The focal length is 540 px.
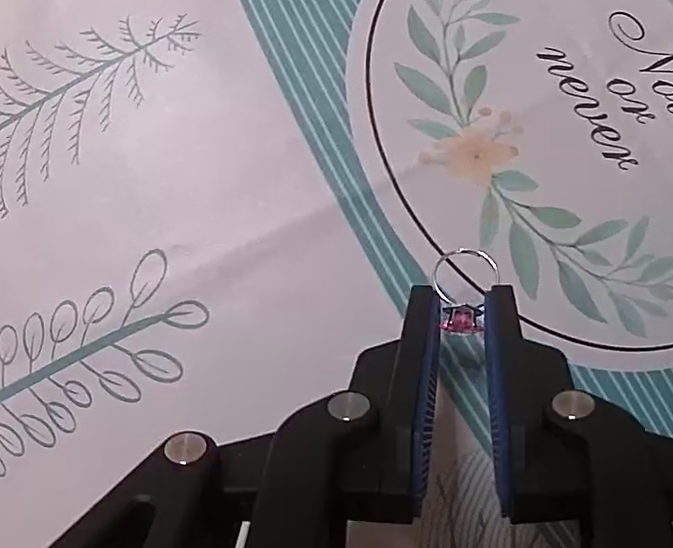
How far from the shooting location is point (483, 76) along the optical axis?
0.17 meters

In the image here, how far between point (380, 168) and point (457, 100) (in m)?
0.04

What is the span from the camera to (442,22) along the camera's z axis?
0.17 meters

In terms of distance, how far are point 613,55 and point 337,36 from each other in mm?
105

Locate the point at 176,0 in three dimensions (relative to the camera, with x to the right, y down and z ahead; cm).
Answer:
(-6.3, -9.3, 17.1)

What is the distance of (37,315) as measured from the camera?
153 mm

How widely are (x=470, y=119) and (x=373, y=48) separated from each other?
41 mm

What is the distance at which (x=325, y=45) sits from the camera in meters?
0.17

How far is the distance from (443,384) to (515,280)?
0.04 m

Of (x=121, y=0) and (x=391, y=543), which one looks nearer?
(x=391, y=543)

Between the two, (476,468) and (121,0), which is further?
(121,0)

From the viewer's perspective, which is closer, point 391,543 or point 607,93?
point 391,543

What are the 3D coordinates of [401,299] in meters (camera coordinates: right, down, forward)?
(0.019, 0.007, 0.156)

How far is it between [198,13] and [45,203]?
8.4 centimetres

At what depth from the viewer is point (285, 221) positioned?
159mm

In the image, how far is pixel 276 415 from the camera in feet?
0.49

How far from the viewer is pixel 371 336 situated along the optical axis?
0.15 metres

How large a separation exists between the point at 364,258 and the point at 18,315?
0.377ft

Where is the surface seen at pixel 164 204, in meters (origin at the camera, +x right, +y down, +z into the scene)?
(-0.053, -0.019, 0.159)

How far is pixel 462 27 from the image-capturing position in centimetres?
17.1

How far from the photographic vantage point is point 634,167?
0.16 m
